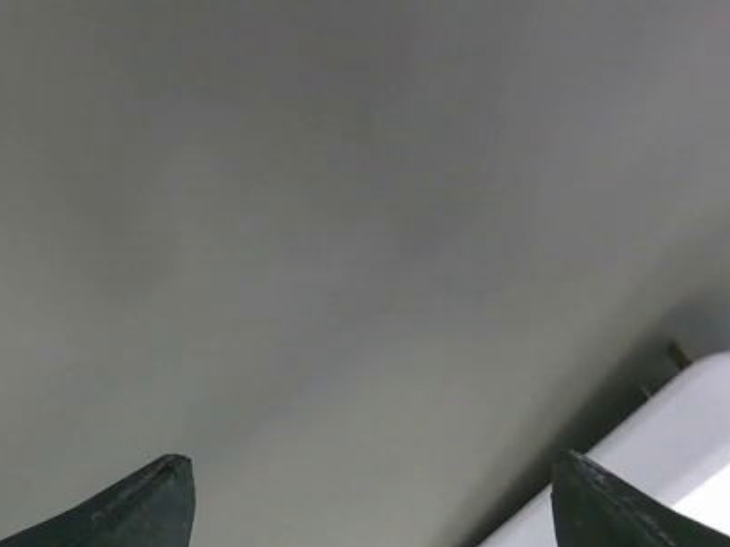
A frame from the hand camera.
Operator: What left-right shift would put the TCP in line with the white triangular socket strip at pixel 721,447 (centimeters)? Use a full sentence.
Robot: I need to move sideways to line up with the white triangular socket strip at pixel 721,447, and the move is 8.8 cm to the right.
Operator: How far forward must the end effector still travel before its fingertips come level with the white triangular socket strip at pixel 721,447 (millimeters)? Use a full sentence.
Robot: The approach-axis offset between the TCP and the white triangular socket strip at pixel 721,447 is 19 mm.
